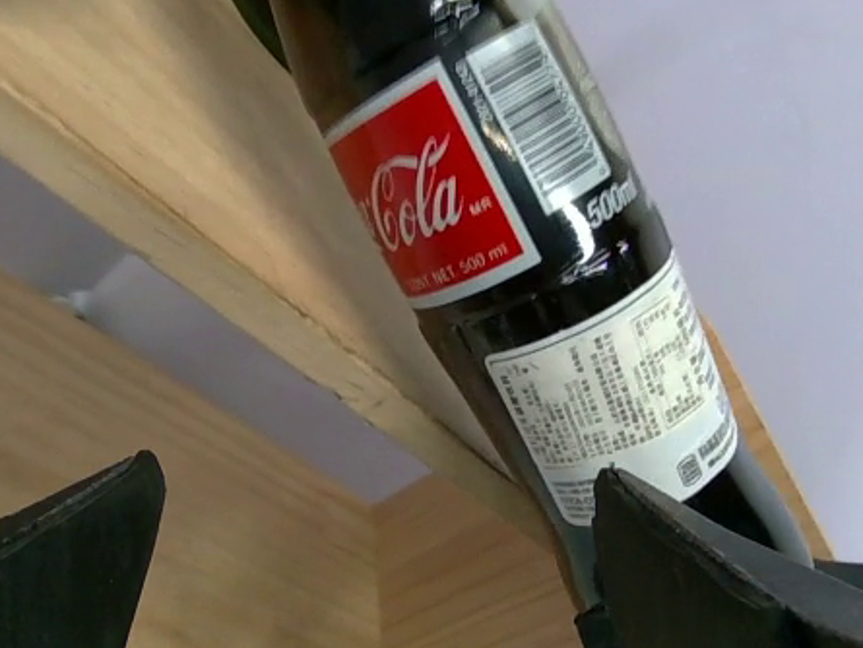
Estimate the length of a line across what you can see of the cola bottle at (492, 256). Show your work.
Actual size ~ 5.5 cm
Edges: (409, 298), (641, 182)
Size in pixels = sqrt((641 - 409)**2 + (298 - 182)**2) = 259 px
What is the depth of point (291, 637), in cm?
42.1
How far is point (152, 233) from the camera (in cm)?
15.0
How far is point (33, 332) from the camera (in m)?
0.383
